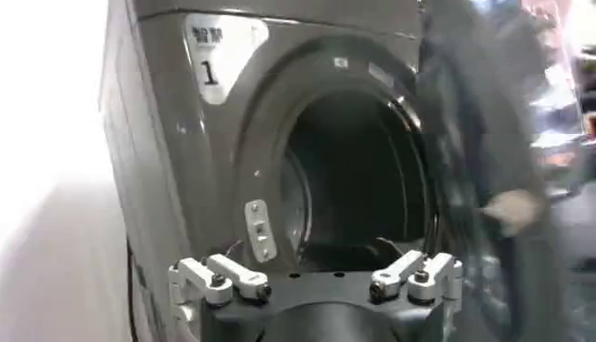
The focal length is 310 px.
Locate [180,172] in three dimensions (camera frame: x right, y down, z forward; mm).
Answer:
(-152, 1, 402)

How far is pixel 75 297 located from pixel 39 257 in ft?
0.59

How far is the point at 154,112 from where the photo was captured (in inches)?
16.60

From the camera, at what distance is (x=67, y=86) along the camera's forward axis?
3.641 feet

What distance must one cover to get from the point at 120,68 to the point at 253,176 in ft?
1.05

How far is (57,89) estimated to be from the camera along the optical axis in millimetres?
1089

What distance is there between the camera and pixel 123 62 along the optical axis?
0.50 metres

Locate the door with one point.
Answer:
(484, 186)

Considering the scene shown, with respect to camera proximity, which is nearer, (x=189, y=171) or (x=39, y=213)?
(x=189, y=171)

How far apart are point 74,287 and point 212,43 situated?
3.529ft

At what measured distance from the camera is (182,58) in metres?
0.40

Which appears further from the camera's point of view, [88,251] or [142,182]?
[88,251]

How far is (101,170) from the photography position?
3.764ft

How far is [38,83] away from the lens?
105.9 cm

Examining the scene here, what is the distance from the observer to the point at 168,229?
0.47 meters

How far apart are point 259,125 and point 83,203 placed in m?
0.99

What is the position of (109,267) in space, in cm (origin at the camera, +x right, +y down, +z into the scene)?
(-68.8, 35.4, 112.4)

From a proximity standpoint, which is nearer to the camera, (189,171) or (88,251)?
(189,171)
